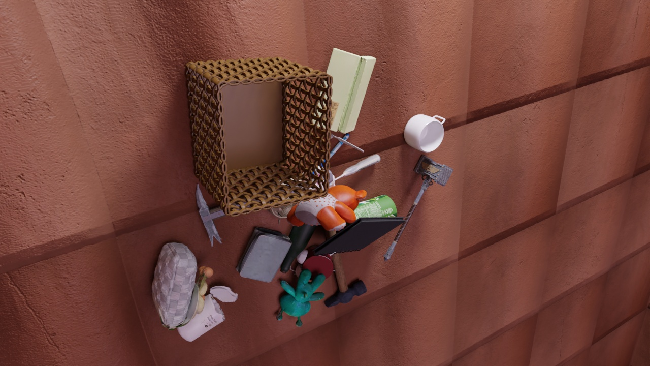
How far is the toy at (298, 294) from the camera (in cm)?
124.5
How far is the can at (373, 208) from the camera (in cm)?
126.6
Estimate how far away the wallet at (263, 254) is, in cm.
116.3
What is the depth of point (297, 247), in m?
1.171
